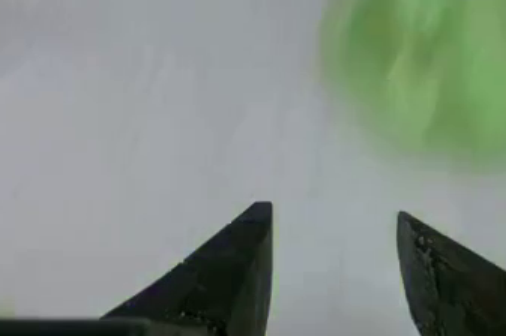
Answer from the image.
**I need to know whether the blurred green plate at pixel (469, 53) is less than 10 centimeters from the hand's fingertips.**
no

